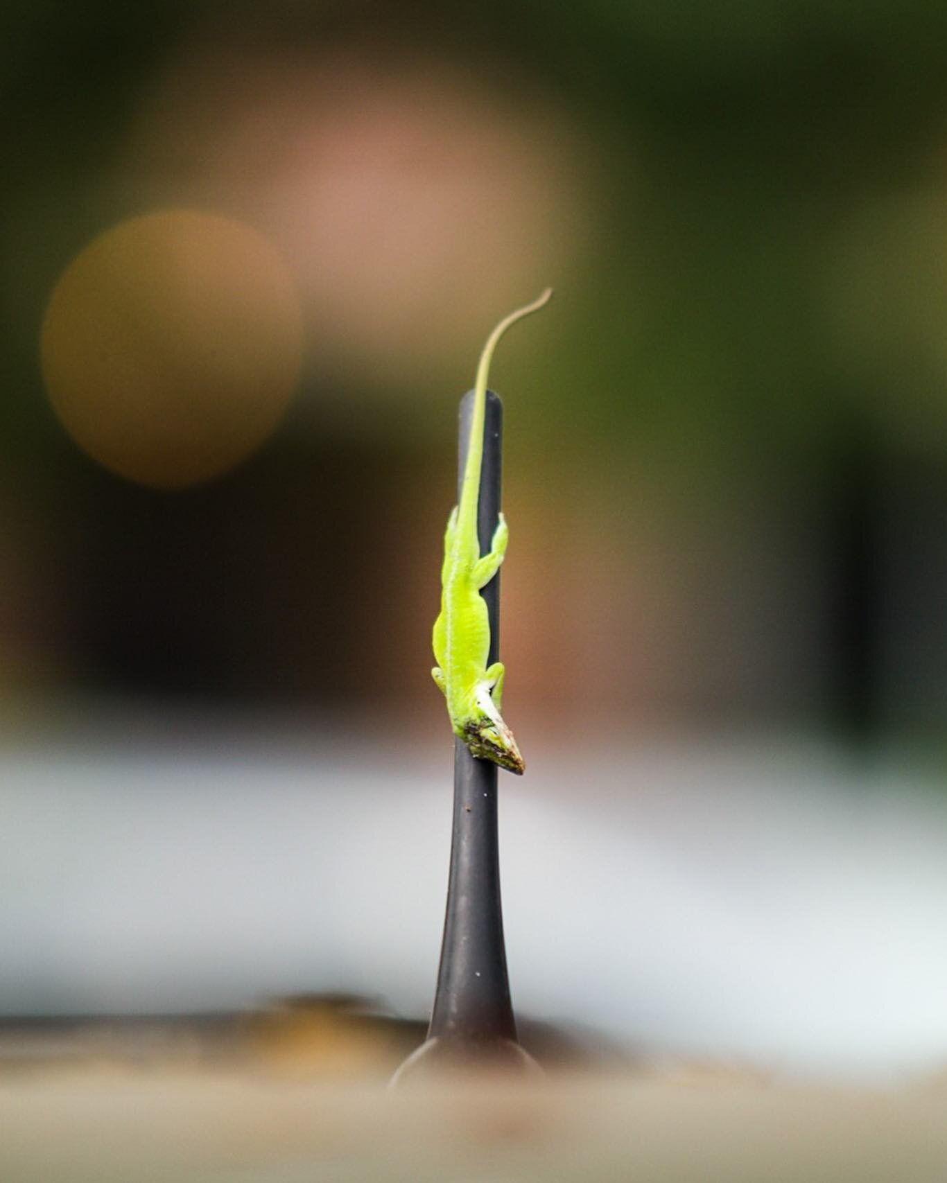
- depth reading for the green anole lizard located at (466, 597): 387 millimetres.
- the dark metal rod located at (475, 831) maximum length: 156 millimetres.
